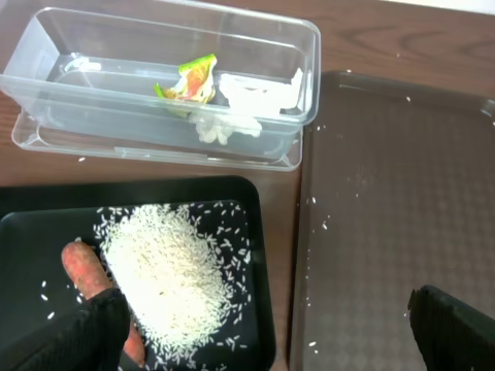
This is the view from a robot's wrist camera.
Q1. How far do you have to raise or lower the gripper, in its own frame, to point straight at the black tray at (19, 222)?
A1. 10.8 centimetres down

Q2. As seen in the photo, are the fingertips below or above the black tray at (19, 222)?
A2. below

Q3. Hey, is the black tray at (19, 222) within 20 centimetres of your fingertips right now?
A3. no

